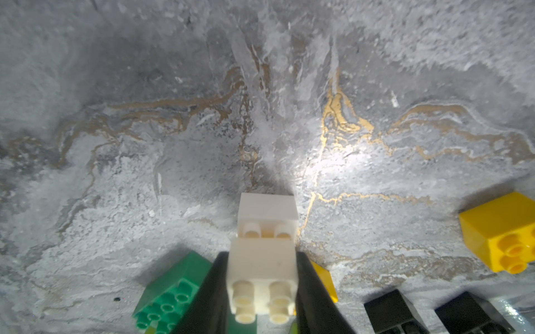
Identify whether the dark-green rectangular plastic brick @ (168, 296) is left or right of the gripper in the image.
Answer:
That's left.
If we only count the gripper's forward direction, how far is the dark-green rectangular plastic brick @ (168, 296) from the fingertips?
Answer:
Around 0.4 inches forward.
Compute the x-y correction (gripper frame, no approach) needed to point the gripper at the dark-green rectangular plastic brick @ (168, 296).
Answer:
You'd move 2.5 inches left and 1.7 inches down.
